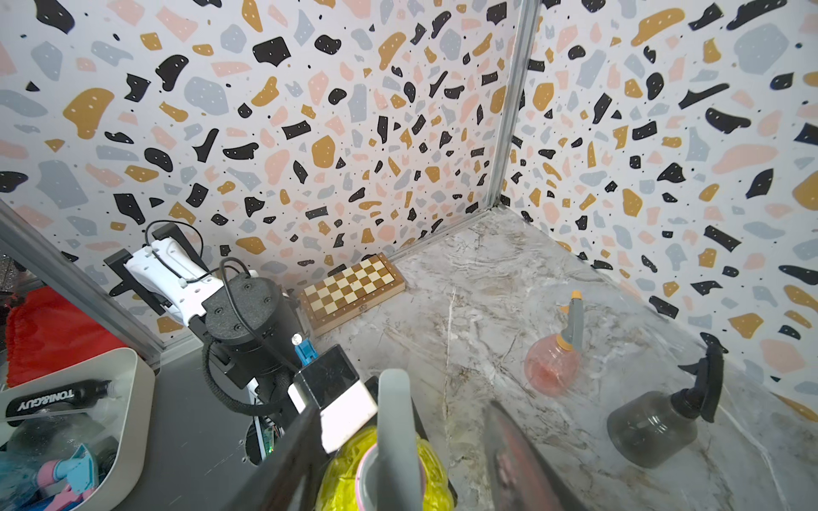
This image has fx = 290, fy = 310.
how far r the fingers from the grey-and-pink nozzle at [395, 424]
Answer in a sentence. The gap is 1.4 cm.
